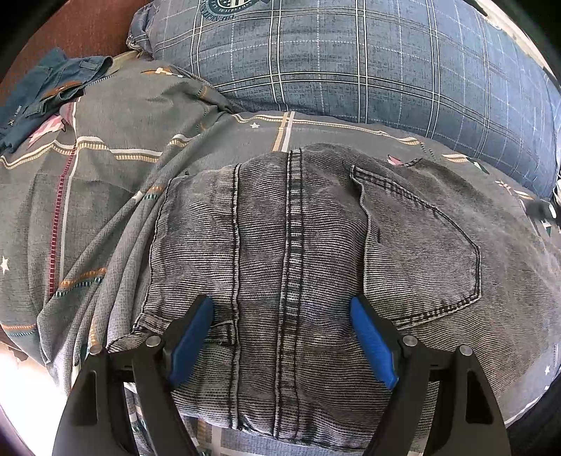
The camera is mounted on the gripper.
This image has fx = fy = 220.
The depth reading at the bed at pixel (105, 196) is six inches.
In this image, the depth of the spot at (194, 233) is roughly five inches.
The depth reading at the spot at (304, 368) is three inches.
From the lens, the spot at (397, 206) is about five inches away.
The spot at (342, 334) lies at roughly four inches from the camera.
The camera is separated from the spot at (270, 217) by five inches.
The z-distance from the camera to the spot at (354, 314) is four inches.
